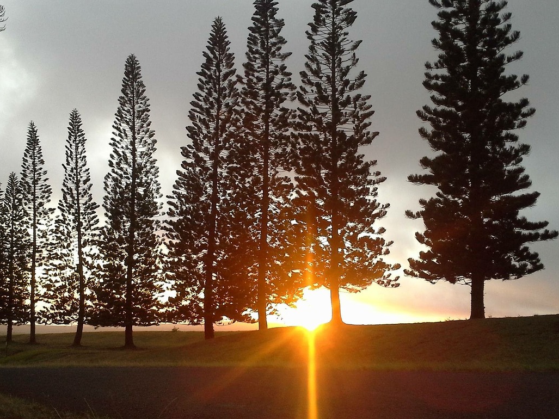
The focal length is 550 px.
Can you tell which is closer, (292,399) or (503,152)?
(292,399)

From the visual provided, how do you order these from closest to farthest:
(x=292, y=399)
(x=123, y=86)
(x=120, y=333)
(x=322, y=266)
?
(x=292, y=399), (x=322, y=266), (x=123, y=86), (x=120, y=333)

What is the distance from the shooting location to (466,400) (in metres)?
8.35

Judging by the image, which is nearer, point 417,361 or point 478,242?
point 417,361

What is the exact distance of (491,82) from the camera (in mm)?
25573

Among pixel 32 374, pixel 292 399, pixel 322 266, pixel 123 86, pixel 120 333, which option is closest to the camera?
pixel 292 399

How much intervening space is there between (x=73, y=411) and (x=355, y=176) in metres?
23.9

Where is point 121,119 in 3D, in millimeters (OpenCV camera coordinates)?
(-11484, -6491, 39126)

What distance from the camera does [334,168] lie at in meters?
30.3

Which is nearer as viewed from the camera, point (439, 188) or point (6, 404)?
point (6, 404)

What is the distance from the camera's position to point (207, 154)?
34.5 m

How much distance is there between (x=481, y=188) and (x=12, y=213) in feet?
136

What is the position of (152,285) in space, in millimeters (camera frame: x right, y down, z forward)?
(-9204, 5508, 39244)

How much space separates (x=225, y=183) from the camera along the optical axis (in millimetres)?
33960

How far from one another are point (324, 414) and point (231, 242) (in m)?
26.8

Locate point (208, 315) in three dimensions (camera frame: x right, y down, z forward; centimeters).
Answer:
(-432, 641, 3289)

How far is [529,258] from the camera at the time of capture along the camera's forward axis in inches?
1014

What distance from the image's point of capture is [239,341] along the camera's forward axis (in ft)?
87.3

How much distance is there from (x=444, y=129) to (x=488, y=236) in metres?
5.38

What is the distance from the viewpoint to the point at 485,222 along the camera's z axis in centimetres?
2536

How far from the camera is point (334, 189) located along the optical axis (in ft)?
98.8

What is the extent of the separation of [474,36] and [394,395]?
22153mm

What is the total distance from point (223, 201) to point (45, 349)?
49.3 feet
